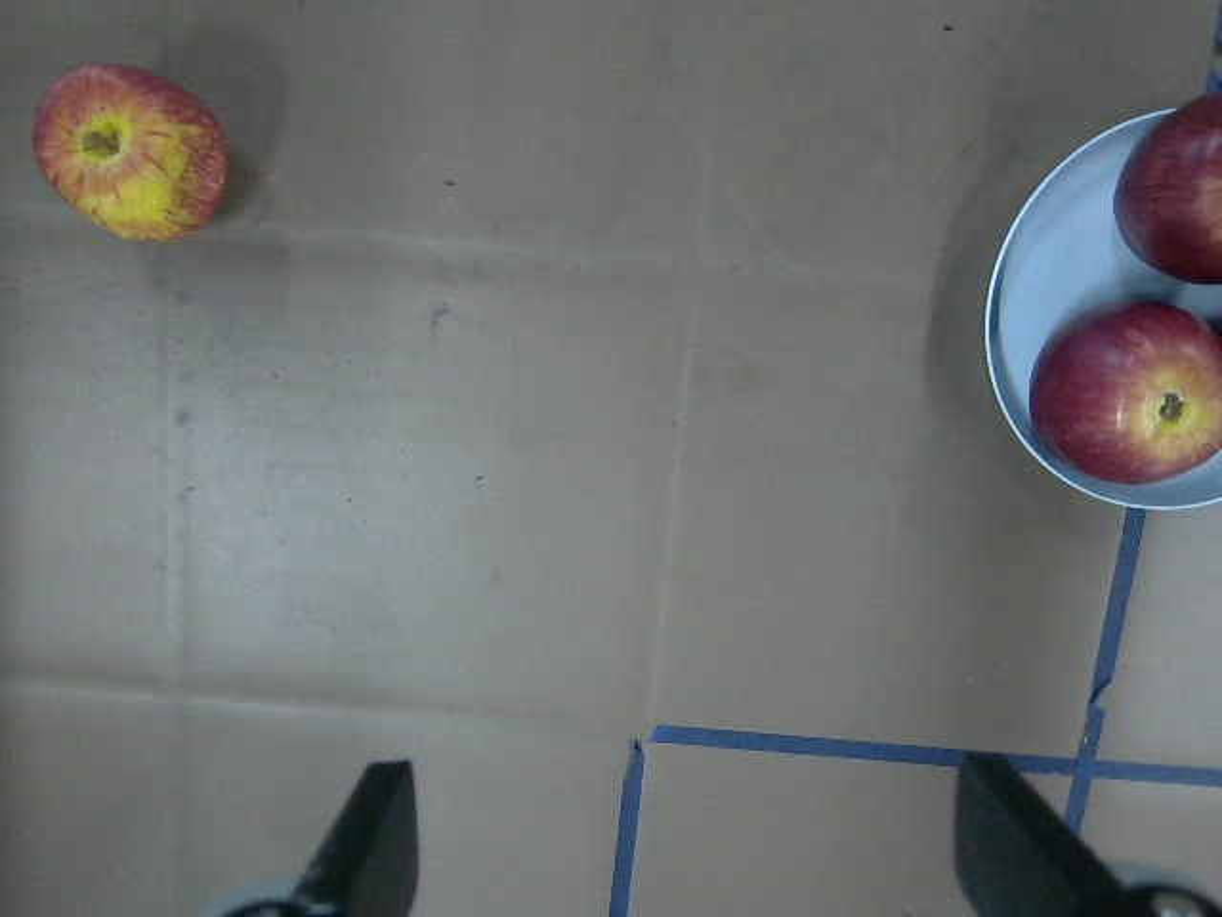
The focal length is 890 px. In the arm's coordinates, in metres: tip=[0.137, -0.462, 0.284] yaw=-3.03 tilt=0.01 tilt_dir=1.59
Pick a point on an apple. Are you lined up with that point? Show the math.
Apple: pixel (134, 151)
Where the gripper would land: (644, 512)
Offset right in the image ≈ -0.203 m
Offset up in the image ≈ 0.165 m
Image right, in the arm's axes = (cos(yaw), sin(yaw)) = (cos(-3.03), sin(-3.03)) = (-0.994, -0.111)
Image up, in the arm's axes = (-sin(yaw), cos(yaw)) = (0.111, -0.994)
Move = offset right × image right + offset up × image up = -0.203 × (-0.994, -0.111) + 0.165 × (0.111, -0.994) = (0.220, -0.141) m
Goal = tip + move = (0.137, -0.462) + (0.220, -0.141) = (0.357, -0.603) m
Length of the move = √(0.220² + (-0.141)²) = 0.261 m
Lined up (within 0.02 m)? 0.261 ≥ 0.02, so no
